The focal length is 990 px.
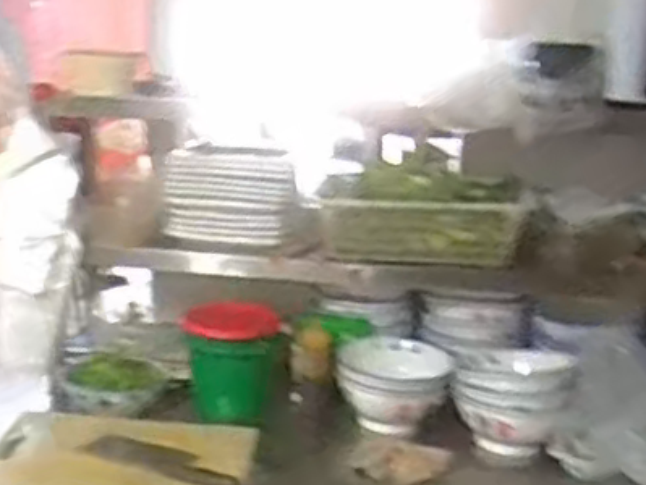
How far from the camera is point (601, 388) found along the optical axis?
177.2cm

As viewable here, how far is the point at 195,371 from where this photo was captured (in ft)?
6.186

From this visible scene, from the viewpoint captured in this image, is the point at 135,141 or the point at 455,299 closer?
the point at 455,299

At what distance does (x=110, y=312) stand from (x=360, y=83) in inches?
28.79

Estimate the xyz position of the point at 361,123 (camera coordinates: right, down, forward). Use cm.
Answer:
(7.2, -23.0, 197.8)

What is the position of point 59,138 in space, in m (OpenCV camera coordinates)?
(-0.485, -0.194, 1.796)

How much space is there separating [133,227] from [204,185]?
0.217 m

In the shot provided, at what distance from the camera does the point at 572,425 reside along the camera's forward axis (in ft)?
5.731

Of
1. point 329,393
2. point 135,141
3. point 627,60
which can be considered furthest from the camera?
point 135,141

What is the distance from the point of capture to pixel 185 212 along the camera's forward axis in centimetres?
207.2

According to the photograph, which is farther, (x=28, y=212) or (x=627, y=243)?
(x=627, y=243)

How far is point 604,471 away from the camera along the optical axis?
5.465ft

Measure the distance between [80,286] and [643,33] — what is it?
3.994 feet

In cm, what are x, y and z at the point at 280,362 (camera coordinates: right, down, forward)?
(-8.5, 24.2, 198.0)

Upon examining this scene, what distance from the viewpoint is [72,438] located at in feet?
5.461

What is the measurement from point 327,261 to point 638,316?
59.8cm

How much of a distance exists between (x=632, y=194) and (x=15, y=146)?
1137mm

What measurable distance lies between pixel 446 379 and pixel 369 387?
0.446 ft

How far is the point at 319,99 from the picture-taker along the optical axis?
2.063m

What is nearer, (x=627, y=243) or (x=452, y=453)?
(x=452, y=453)

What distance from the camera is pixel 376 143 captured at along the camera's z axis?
6.548 feet

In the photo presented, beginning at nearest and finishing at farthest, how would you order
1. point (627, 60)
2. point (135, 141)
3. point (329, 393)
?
point (627, 60)
point (329, 393)
point (135, 141)

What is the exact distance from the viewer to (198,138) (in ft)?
7.257
